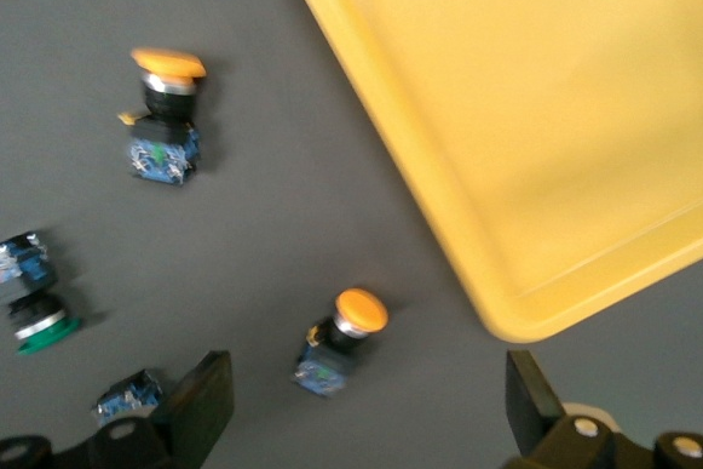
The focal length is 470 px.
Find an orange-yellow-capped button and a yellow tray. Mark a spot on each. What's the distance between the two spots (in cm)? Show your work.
Orange-yellow-capped button: at (358, 306), depth ≈ 34.3 cm
Yellow tray: at (560, 72), depth ≈ 31.9 cm
Difference across the image ≈ 21.6 cm
Depth difference = 34.3 − 31.9 = 2.4 cm
Straight-line distance = √(difference across the image² + depth difference²) = √(21.6² + 2.4²) = 21.7 cm
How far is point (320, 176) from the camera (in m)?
0.332
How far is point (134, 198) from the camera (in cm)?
32.8
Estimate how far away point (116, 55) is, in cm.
30.0
